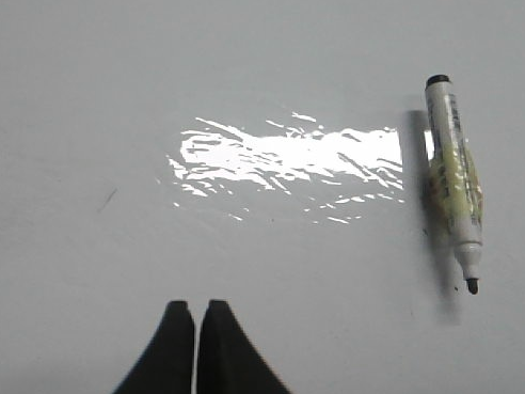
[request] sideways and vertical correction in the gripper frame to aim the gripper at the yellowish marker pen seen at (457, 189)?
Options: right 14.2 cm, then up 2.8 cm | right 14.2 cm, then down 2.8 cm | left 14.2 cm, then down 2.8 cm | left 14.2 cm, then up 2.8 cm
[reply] right 14.2 cm, then down 2.8 cm
